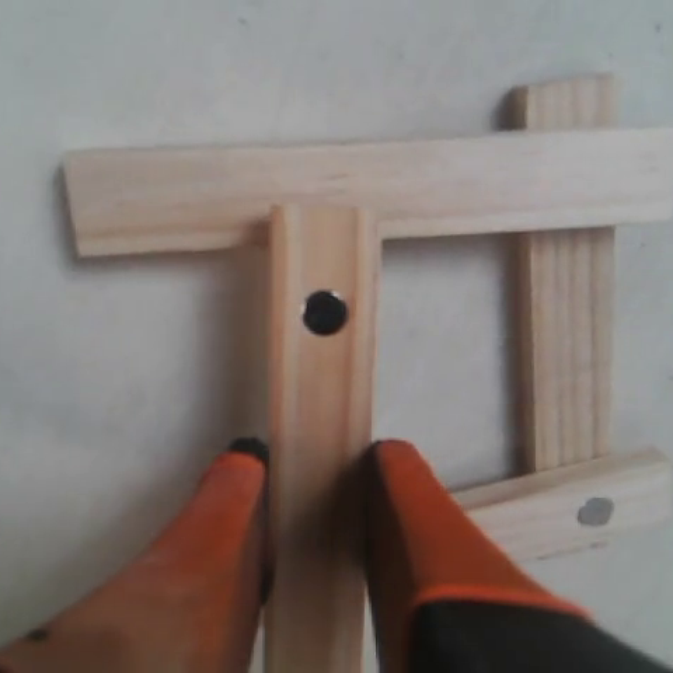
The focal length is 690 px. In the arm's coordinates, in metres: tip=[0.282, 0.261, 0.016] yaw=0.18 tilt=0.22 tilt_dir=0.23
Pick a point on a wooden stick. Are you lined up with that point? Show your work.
Wooden stick: pixel (324, 349)
Where the gripper would land: (321, 489)
Error right in the image ≈ -0.001 m
Error up in the image ≈ 0.028 m
Image right, in the arm's axes = (cos(yaw), sin(yaw)) = (cos(0.18), sin(0.18)) = (0.984, 0.179)
Image up, in the arm's axes = (-sin(yaw), cos(yaw)) = (-0.179, 0.984)
Move = error right · image right + error up · image up = -0.001 · (0.984, 0.179) + 0.028 · (-0.179, 0.984) = (-0.006, 0.027) m
Target = tip + move = (0.282, 0.261) + (-0.006, 0.027) = (0.276, 0.288) m
Length of the move = √((-0.006)² + 0.027²) = 0.028 m
Lined up (within 0.02 m)? 0.028 ≥ 0.02, so no
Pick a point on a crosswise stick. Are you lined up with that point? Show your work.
Crosswise stick: pixel (369, 189)
Where the gripper would land: (321, 489)
Error right in the image ≈ 0.011 m
Error up in the image ≈ 0.049 m
Image right, in the arm's axes = (cos(yaw), sin(yaw)) = (cos(0.18), sin(0.18)) = (0.984, 0.179)
Image up, in the arm's axes = (-sin(yaw), cos(yaw)) = (-0.179, 0.984)
Move = error right · image right + error up · image up = 0.011 · (0.984, 0.179) + 0.049 · (-0.179, 0.984) = (0.002, 0.050) m
Target = tip + move = (0.282, 0.261) + (0.002, 0.050) = (0.284, 0.311) m
Length of the move = √(0.002² + 0.050²) = 0.050 m
Lined up (within 0.02 m)? 0.050 ≥ 0.02, so no
